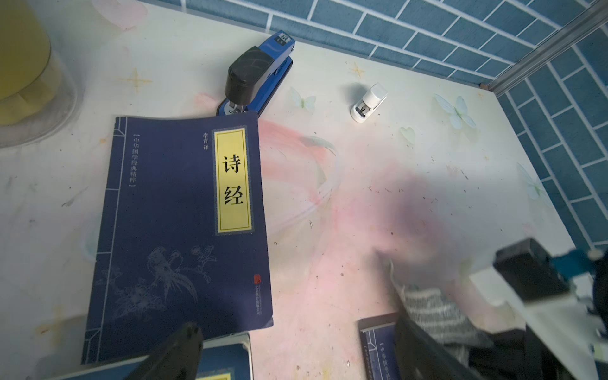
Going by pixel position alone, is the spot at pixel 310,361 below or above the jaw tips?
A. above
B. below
B. below
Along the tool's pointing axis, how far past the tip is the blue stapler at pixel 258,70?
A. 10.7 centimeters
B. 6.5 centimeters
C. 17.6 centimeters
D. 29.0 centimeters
C. 17.6 centimeters
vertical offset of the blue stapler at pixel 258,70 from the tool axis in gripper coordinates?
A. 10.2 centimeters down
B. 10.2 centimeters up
B. 10.2 centimeters up
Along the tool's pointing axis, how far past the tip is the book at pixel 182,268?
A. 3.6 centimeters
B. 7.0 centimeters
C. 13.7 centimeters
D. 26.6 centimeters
B. 7.0 centimeters
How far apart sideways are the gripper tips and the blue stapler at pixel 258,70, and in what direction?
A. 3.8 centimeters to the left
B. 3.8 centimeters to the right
A. 3.8 centimeters to the left
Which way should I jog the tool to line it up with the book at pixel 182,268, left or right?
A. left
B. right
A. left
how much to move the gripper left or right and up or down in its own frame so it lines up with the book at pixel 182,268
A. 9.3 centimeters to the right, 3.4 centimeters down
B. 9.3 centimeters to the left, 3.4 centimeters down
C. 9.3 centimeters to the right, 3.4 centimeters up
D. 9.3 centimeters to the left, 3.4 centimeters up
B. 9.3 centimeters to the left, 3.4 centimeters down
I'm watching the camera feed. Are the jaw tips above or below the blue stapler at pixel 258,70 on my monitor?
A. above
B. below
B. below
